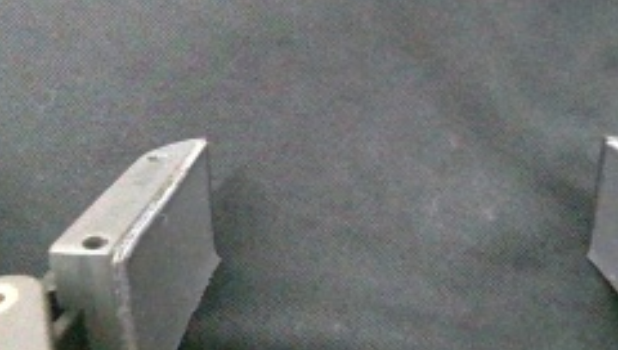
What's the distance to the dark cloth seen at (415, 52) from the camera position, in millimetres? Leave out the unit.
130

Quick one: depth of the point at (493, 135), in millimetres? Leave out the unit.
118

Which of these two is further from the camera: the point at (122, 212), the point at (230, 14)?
point at (230, 14)

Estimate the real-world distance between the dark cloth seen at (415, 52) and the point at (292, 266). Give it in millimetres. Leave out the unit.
58

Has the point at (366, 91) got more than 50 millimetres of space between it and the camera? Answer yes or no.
Yes

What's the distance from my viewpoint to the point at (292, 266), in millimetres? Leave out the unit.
108

